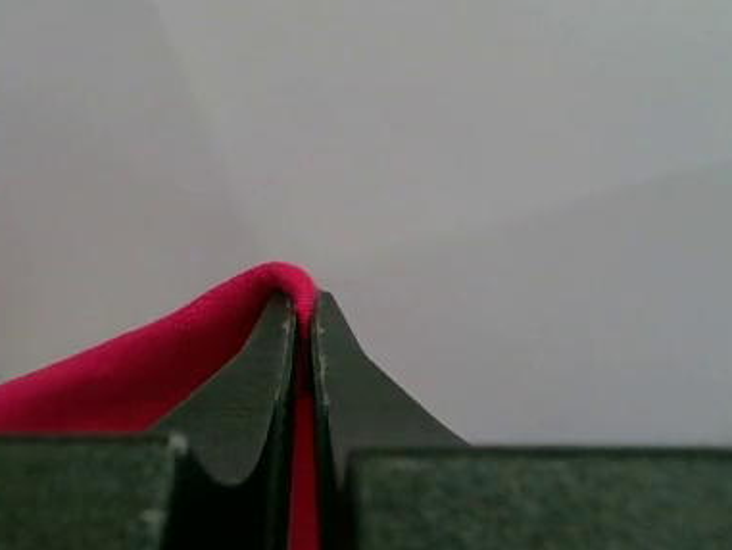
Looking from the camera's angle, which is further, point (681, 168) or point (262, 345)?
point (681, 168)

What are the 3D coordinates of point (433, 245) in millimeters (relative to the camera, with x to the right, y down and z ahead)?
(75, -35, 862)

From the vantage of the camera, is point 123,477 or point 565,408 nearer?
point 123,477

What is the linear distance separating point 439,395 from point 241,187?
340 mm

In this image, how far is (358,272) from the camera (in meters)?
0.894

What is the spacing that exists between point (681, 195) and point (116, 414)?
28.84 inches

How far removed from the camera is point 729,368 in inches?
31.62

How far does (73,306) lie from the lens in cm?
101.8

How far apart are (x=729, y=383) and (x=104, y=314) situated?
756mm

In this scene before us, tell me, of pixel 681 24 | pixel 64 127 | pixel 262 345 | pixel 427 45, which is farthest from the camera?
pixel 64 127

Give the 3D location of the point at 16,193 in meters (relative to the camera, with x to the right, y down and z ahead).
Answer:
(-0.487, -0.113, 1.010)

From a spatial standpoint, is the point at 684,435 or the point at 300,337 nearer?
the point at 300,337

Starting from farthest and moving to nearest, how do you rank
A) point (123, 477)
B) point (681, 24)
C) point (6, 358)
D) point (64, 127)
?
point (6, 358) → point (64, 127) → point (681, 24) → point (123, 477)

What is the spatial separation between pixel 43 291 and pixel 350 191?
0.475m

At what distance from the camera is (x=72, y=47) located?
3.087 ft

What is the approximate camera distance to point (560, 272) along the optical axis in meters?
0.830

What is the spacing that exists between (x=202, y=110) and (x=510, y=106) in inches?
14.59

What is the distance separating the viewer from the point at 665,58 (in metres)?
0.757

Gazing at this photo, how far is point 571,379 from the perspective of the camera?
2.789 ft

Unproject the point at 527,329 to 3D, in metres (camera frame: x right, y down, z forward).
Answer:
(0.177, 0.059, 0.853)

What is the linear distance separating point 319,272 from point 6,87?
0.509 m

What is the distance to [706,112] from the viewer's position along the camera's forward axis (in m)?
0.757

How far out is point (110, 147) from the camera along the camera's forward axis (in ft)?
3.131
